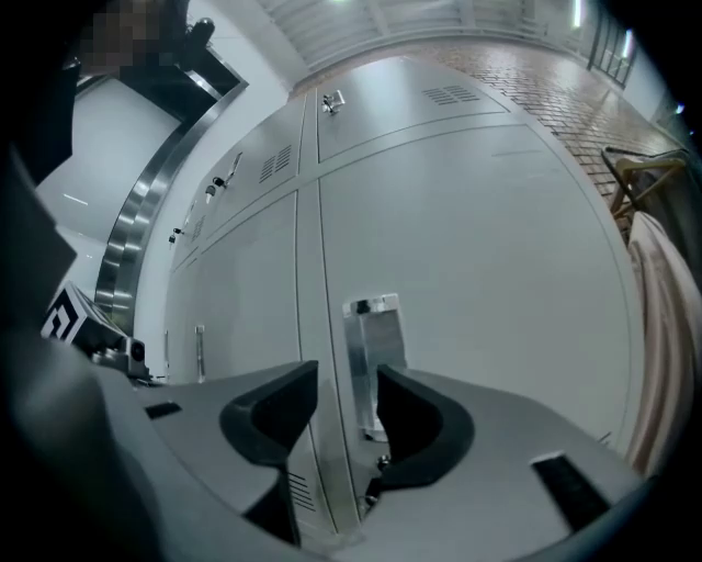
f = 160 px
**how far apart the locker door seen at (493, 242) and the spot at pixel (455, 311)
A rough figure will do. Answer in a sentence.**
The distance separating the locker door seen at (493, 242) and the spot at pixel (455, 311) is roughly 6 cm.

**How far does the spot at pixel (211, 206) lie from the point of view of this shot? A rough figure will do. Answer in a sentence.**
The camera sees the spot at pixel (211, 206) at a depth of 32 cm.

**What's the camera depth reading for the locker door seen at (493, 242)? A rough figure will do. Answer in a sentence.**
Seen from the camera, the locker door seen at (493, 242) lies at a depth of 9 cm.

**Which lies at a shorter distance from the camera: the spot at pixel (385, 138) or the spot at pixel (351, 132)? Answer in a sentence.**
Comparing the spot at pixel (385, 138) and the spot at pixel (351, 132), the smaller distance from the camera belongs to the spot at pixel (385, 138).

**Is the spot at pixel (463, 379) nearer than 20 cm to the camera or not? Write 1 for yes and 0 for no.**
1

